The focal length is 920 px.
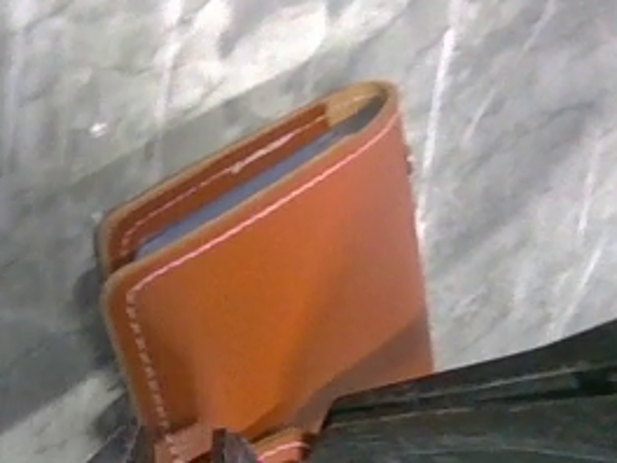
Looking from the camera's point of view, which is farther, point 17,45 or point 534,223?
point 534,223

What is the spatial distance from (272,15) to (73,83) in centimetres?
4.4

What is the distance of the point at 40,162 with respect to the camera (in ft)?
0.481

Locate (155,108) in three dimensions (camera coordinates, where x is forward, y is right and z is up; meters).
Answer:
(0.161, -0.027, 0.021)

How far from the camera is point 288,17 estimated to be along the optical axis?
17.8 centimetres

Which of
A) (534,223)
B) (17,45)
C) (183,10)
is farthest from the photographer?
(534,223)

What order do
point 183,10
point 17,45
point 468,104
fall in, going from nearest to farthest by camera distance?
point 17,45, point 183,10, point 468,104

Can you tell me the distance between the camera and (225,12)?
0.168 metres

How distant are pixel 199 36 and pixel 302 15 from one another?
0.082 feet

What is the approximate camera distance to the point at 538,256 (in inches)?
10.33

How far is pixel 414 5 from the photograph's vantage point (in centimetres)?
20.3

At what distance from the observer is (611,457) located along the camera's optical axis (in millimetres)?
135

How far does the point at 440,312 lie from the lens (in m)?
0.235

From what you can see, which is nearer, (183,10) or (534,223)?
(183,10)

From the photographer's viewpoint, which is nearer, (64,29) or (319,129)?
(64,29)

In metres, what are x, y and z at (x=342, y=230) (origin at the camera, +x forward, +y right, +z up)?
(0.170, 0.006, 0.000)

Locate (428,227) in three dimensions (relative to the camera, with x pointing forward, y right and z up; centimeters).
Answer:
(22.4, 2.8, 0.0)

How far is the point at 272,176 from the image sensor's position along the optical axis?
0.539 feet

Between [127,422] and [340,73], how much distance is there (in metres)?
0.082

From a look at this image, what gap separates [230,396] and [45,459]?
0.117 feet

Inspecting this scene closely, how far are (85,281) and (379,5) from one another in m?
0.085

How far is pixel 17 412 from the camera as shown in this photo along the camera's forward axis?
0.501 ft

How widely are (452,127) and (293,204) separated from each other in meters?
0.074
